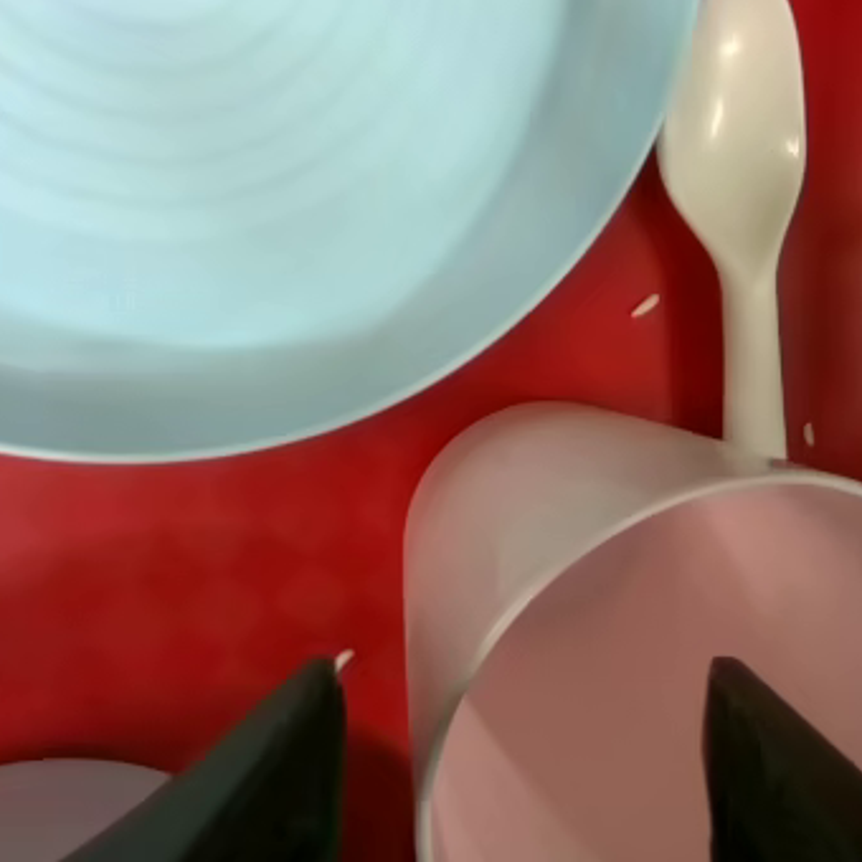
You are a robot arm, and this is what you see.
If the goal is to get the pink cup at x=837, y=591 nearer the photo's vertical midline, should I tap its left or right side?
right
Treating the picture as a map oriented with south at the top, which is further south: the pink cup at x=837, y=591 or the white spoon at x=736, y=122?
the white spoon
